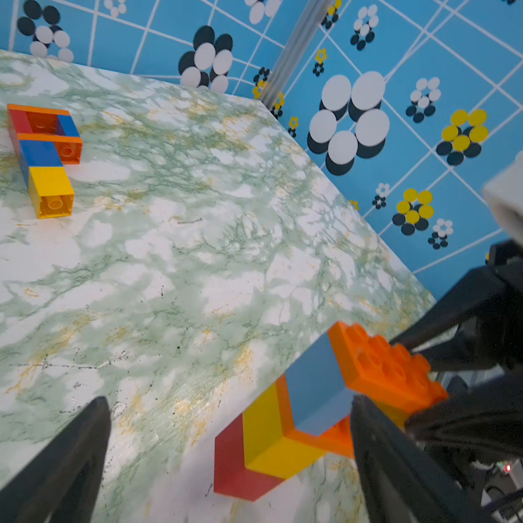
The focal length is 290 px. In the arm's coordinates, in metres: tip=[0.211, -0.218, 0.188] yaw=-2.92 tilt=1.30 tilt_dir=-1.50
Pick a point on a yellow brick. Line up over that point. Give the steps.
Yellow brick: pixel (278, 456)
Where the gripper would land: (106, 493)
Offset right in the picture ~ 0.072 m
Offset up in the picture ~ 0.008 m
Picture right, in the arm's axes = (cos(yaw), sin(yaw)) = (cos(-2.92), sin(-2.92)) = (-0.976, -0.220)
Picture up, in the arm's axes = (-sin(yaw), cos(yaw)) = (0.220, -0.976)
Move = offset right * picture right + offset up * picture up = 0.072 * (-0.976, -0.220) + 0.008 * (0.220, -0.976) = (-0.069, -0.024) m
New position = tip + move = (0.211, -0.218) + (-0.069, -0.024) = (0.142, -0.242) m
Distance to move = sqrt((-0.069)**2 + (-0.024)**2) = 0.073 m
Lined up already (within 0.02 m)? 0.073 >= 0.02, so no
